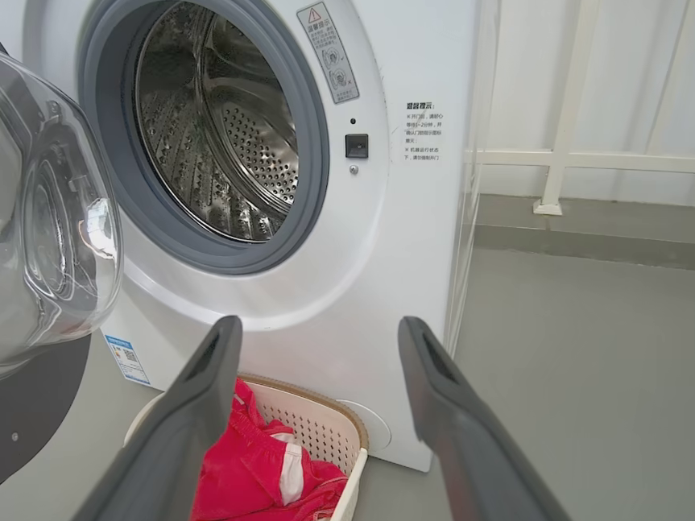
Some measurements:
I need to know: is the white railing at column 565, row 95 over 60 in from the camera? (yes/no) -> No
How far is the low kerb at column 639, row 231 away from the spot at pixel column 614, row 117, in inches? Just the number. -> 12.9
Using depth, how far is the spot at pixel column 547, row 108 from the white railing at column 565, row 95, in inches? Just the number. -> 5.1
